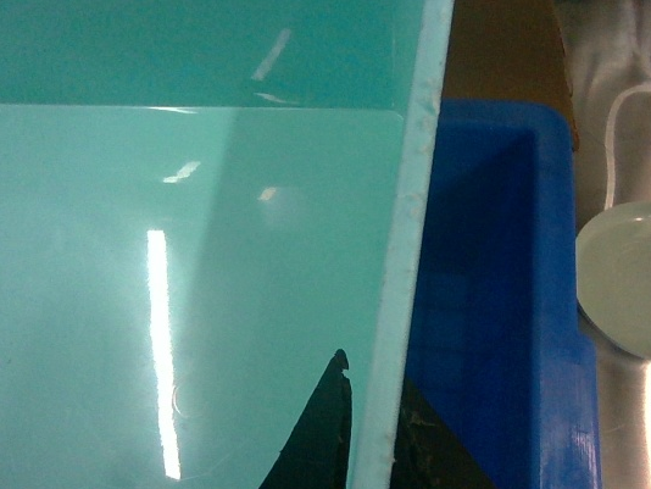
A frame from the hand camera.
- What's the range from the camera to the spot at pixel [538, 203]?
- 0.217 meters.
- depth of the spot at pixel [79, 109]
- 0.185 meters.
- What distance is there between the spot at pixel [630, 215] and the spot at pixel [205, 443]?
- 0.623 meters.
